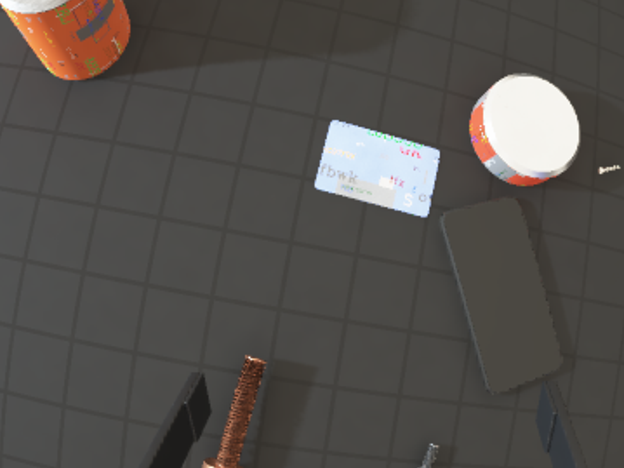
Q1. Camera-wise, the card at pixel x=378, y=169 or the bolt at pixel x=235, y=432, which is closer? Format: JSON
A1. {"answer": "bolt"}

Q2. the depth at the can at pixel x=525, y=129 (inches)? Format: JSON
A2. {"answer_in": 15.4}

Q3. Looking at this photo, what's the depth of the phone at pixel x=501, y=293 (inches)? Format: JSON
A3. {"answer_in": 15.7}

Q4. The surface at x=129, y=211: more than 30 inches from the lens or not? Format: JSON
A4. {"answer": false}

